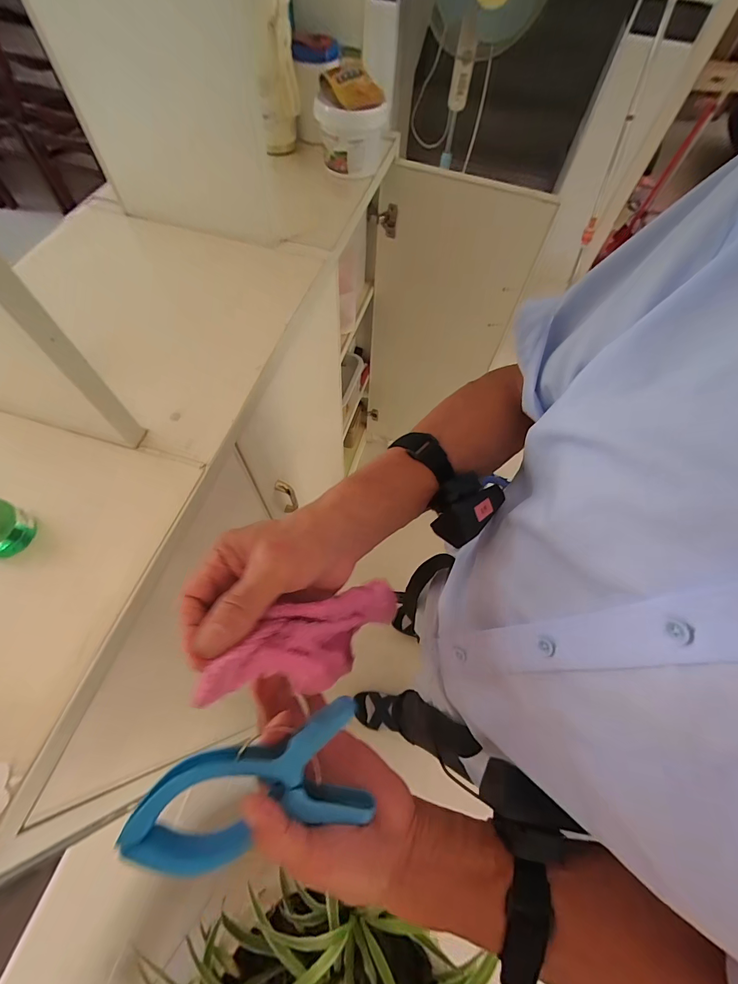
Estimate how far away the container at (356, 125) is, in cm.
62.1
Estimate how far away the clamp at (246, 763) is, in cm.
24.7
